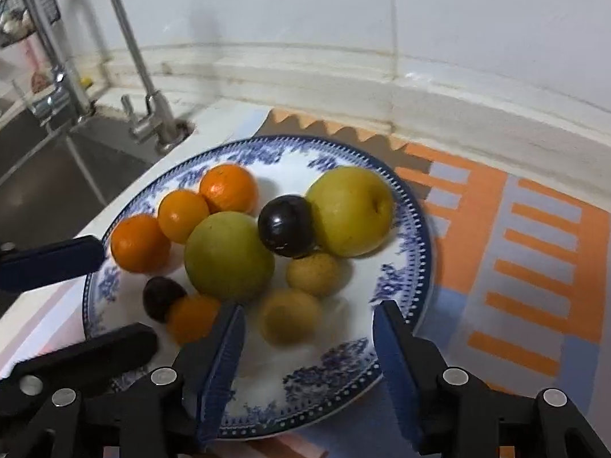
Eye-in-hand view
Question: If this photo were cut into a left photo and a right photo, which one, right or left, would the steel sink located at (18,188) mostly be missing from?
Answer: right

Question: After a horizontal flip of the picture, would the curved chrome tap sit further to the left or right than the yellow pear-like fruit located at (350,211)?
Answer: right

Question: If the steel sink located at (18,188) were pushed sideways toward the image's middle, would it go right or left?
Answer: right

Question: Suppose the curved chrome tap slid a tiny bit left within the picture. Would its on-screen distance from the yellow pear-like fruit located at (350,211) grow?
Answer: yes

